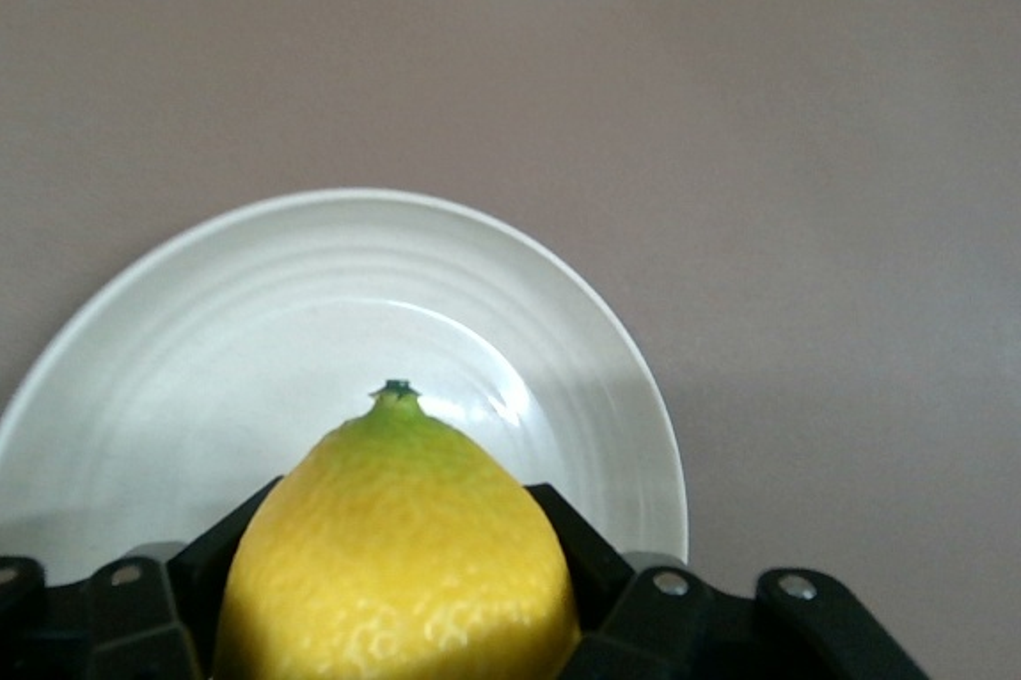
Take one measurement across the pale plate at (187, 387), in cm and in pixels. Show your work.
Physical size ≈ 17.3 cm
Edges: (17, 392), (647, 369)
Size in pixels = √((647 - 17)² + (392 - 369)²) = 630 px
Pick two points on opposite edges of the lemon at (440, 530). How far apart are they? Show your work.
Physical size ≈ 5.2 cm
Edges: (245, 530), (553, 530)
Size in pixels = 553 - 245 = 308 px
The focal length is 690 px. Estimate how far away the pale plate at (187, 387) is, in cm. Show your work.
Depth = focal length · physical size / size in pixels = 690 · 17.3 / 630 = 18.9 cm
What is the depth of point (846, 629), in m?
0.093
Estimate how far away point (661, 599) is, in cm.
10.3
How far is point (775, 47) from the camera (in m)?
0.298
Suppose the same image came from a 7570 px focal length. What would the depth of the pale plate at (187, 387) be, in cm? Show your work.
Depth = focal length · physical size / size in pixels = 7570 · 17.3 / 630 = 207.9 cm
